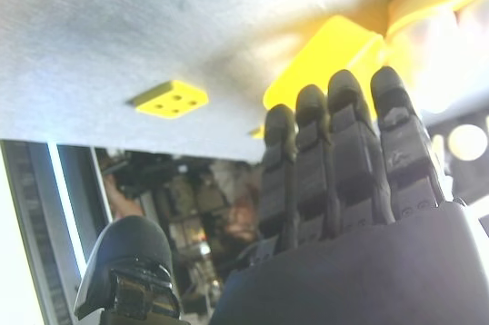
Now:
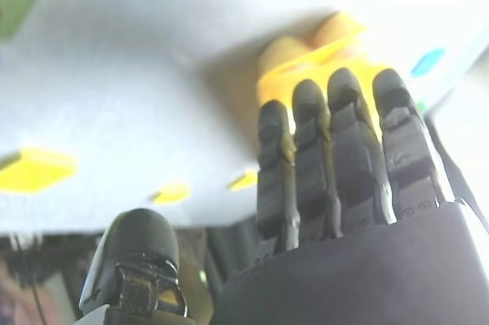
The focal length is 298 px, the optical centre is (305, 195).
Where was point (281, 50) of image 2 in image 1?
out of view
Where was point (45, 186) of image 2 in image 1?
[182, 114]
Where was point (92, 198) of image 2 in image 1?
[208, 128]
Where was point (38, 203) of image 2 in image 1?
[169, 128]
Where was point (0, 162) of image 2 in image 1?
[154, 90]
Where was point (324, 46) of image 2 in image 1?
out of view
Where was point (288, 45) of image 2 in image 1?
out of view
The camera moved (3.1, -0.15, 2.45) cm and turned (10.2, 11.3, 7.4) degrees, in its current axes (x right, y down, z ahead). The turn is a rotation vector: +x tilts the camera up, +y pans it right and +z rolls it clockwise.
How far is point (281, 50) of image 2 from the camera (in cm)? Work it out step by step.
In image 1: out of view, so can't triangulate
Depth by eye ≈ 19.9 cm
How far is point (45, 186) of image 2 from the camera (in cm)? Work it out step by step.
In image 1: (182, 114)
Lens distortion: small
With the camera's turn undone = (182, 114) rotated by (-10.2, -11.3, -7.4) degrees = (104, 185)
Shift in x = 104 - 45 = 59 px
Pixels from centre = 104 - 305 = -201 px
Depth = (focal length * move right - pixels from centre * move ahead) / shift = (298 * 3.1 - (-201) * 2.45) / 59 = (923.8 - (-492.45)) / 59 = 1416.25 / 59 = 24.0 cm
